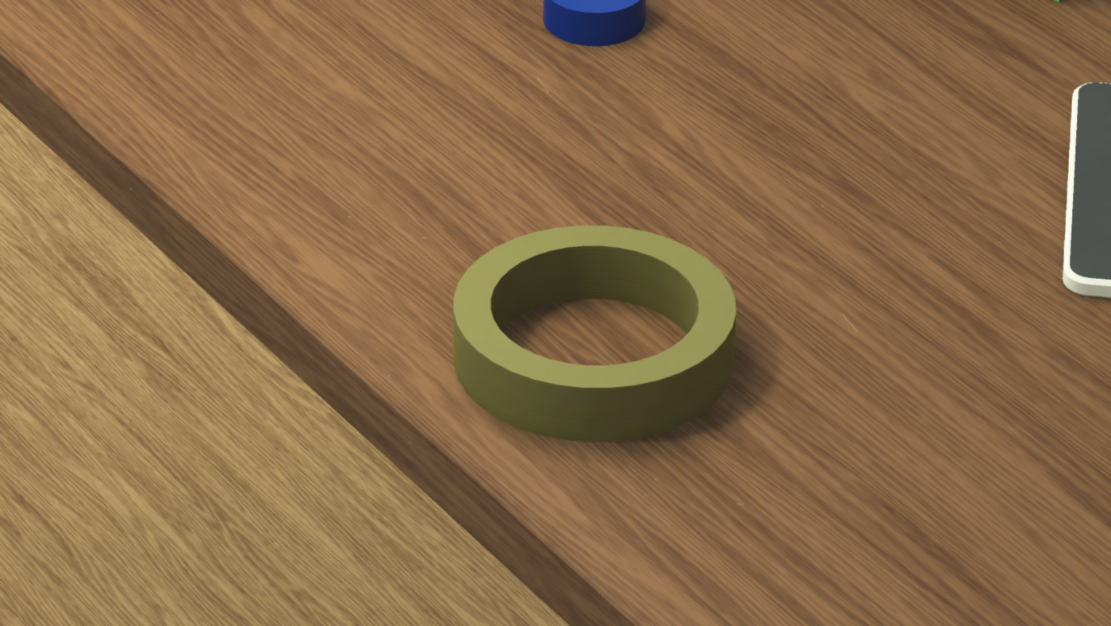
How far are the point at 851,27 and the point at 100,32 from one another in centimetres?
31.0

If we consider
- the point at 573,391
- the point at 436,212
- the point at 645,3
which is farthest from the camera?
the point at 645,3

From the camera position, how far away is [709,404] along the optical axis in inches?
59.68

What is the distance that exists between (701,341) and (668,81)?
216 mm

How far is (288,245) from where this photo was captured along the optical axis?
159.9cm

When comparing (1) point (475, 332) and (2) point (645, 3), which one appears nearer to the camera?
(1) point (475, 332)

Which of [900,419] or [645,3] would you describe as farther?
[645,3]

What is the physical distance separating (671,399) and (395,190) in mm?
186

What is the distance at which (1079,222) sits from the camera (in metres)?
1.603

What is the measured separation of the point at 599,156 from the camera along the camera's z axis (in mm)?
1652

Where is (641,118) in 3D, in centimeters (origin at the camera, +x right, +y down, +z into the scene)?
(3.4, -7.8, 167.5)

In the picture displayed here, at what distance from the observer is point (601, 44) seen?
171.9 cm

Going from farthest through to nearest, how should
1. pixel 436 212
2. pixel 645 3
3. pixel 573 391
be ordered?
1. pixel 645 3
2. pixel 436 212
3. pixel 573 391

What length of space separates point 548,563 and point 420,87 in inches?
11.81

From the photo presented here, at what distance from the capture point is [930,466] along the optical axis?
1.490 meters

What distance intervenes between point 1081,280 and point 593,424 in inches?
8.13

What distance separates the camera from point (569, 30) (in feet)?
5.638

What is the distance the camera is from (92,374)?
10.197ft

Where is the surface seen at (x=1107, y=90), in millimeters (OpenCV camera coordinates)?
(221, -89, 1681)

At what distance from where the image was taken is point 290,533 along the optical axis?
295.5 centimetres

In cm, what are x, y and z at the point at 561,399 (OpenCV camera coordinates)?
(0.2, 3.1, 149.0)

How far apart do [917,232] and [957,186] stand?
1.46 inches
